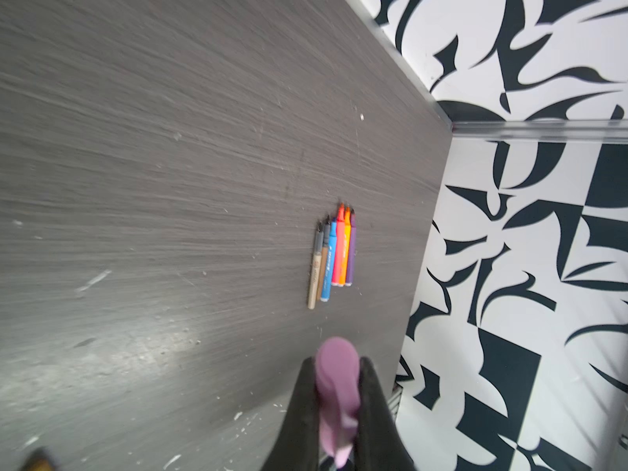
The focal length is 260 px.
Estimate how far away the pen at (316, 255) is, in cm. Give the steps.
True span ≈ 12.3 cm
Edge pixels: (311, 309), (320, 222)
Span in pixels = √((320 - 311)² + (309 - 222)²) = 87 px
Distance = focal length · true span / span in pixels = 260 · 12.3 / 87 = 36.8 cm
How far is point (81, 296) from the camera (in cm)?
20.0
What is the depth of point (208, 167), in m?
0.250
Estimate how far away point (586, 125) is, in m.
0.554
